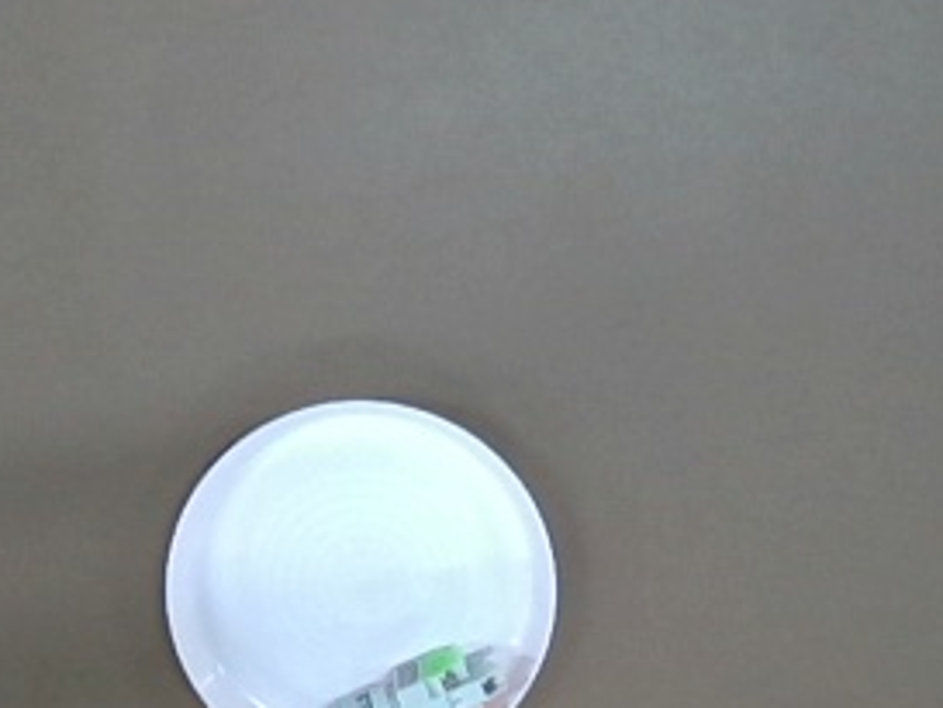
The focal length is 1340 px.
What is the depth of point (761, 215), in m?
0.618
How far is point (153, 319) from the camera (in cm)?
63.2
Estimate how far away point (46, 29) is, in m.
0.613
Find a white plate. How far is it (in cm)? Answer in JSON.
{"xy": [360, 533], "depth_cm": 64.0}
